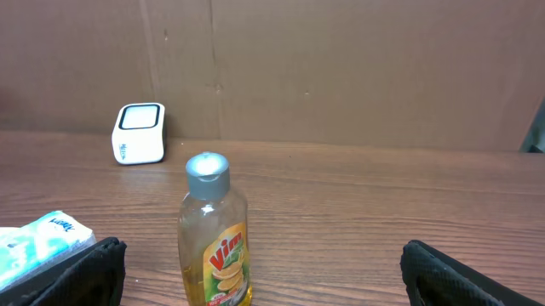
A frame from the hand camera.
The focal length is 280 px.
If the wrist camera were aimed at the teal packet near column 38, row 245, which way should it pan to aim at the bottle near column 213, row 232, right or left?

Right.

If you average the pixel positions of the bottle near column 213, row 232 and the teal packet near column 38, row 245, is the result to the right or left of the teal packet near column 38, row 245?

Right.

